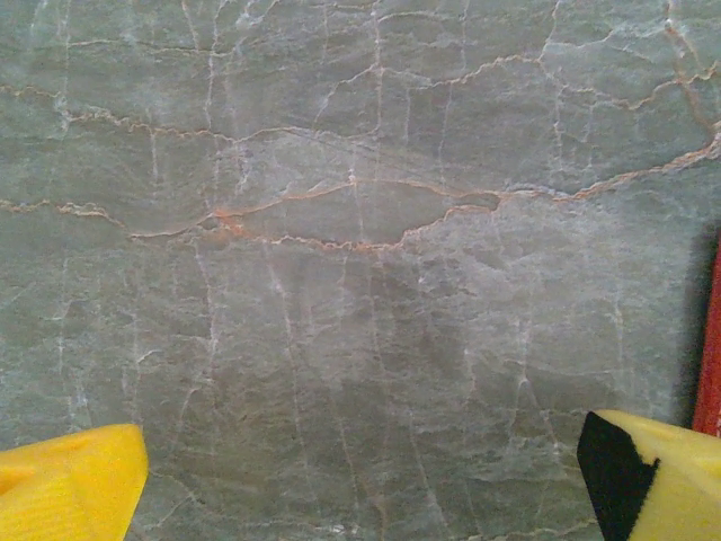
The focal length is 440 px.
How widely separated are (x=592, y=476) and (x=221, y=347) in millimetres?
90

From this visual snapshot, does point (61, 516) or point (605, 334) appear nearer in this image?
point (61, 516)

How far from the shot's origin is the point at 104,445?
0.081 meters

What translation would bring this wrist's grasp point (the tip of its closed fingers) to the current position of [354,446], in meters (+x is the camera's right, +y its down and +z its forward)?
(-0.001, 0.009, 0.016)

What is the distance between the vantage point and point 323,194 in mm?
115

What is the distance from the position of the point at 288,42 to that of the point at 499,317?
0.298ft

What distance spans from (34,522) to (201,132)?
0.093 metres

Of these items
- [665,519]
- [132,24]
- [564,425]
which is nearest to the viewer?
[665,519]

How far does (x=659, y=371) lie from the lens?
103 millimetres

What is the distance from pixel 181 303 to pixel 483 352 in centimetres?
7.9

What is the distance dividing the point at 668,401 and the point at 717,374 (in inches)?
0.45

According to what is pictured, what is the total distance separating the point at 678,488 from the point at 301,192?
9.6 centimetres

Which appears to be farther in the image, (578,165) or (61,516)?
(578,165)

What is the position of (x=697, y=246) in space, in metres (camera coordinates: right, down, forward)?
(0.081, -0.006, 0.104)

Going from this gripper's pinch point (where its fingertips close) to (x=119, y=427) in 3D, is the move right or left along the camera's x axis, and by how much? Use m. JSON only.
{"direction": "left", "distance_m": 0.048}

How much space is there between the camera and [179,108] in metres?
0.121

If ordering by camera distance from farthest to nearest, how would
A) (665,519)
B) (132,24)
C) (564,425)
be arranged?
(132,24), (564,425), (665,519)

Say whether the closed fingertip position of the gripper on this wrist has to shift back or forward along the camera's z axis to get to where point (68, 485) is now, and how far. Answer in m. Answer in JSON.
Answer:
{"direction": "back", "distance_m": 0.022}

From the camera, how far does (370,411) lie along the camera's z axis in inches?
4.32

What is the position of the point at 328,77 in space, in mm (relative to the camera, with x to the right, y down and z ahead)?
(-7, -51, 117)

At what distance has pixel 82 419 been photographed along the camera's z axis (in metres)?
0.118

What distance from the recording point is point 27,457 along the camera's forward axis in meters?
0.075

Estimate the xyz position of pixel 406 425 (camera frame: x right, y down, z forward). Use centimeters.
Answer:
(1.3, 3.8, 10.9)

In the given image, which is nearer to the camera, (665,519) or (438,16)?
(665,519)

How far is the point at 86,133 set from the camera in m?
0.124

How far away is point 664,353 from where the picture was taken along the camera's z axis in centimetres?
10.3

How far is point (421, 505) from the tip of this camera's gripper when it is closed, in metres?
0.030
